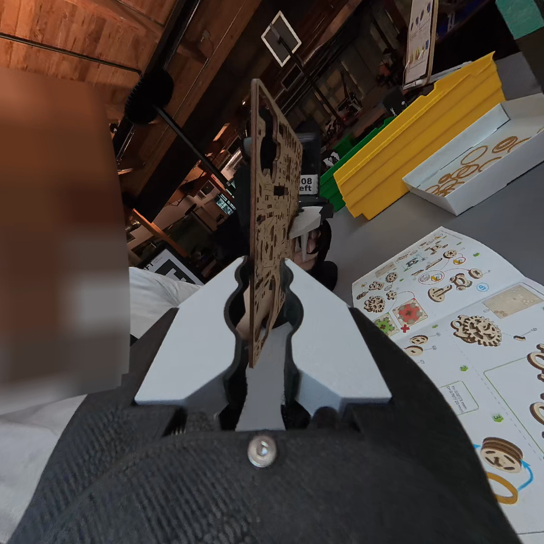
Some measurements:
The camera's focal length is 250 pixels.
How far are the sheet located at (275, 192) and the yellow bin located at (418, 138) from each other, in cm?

42.5 cm

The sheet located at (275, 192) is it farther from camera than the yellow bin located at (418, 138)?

no

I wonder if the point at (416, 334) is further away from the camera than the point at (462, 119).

no

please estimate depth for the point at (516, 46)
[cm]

273.3 cm

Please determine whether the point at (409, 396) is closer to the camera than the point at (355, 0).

yes

